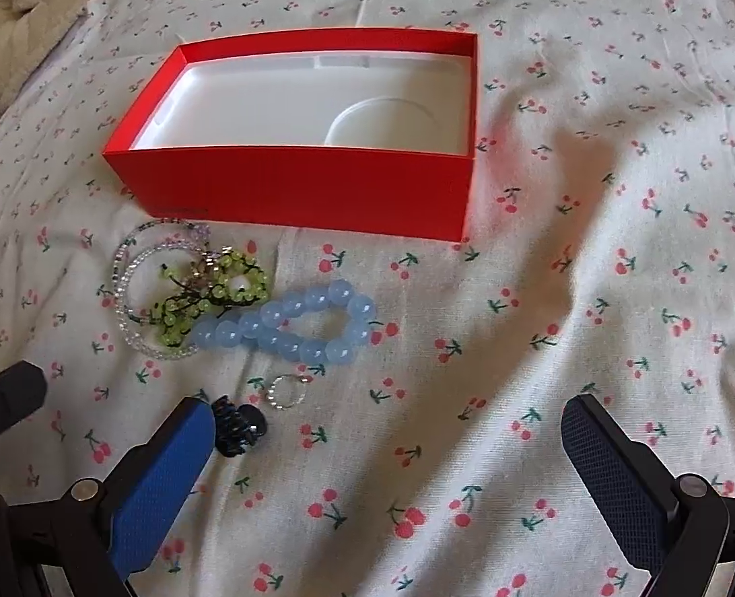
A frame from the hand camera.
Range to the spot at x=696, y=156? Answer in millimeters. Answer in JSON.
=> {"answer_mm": 189}
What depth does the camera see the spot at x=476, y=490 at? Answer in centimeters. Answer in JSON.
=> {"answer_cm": 14.4}
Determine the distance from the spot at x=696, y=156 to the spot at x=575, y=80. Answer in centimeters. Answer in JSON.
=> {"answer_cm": 9.4}
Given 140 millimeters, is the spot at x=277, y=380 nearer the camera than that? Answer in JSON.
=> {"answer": false}
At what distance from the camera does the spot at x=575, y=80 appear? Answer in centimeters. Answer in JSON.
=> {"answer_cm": 22.0}
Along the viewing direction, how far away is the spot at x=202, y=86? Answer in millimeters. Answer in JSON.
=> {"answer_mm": 205}
